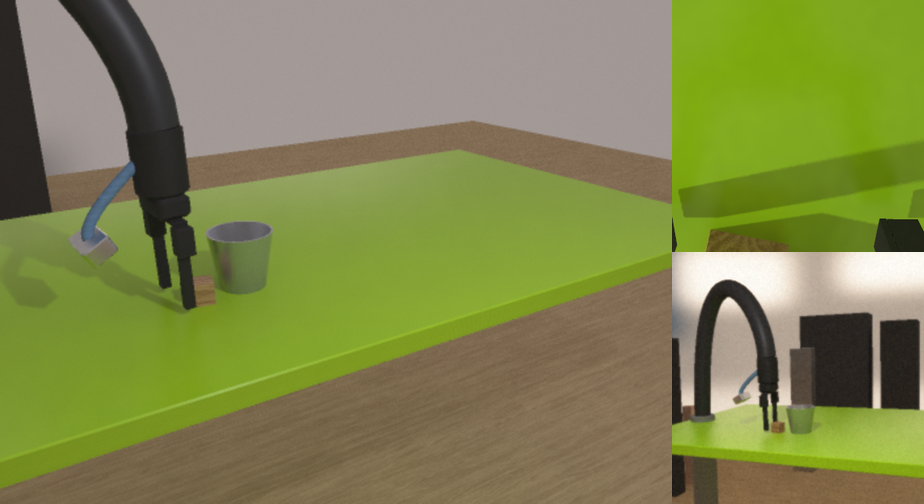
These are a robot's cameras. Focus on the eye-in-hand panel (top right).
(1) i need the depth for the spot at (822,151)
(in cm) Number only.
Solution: 11.1
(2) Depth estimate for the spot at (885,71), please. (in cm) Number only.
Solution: 9.8
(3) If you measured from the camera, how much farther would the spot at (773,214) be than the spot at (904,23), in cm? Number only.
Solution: 3.2
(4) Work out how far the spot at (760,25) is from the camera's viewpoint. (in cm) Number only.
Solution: 8.9
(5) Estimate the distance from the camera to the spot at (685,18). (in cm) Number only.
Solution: 8.7
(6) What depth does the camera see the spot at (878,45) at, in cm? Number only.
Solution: 9.4
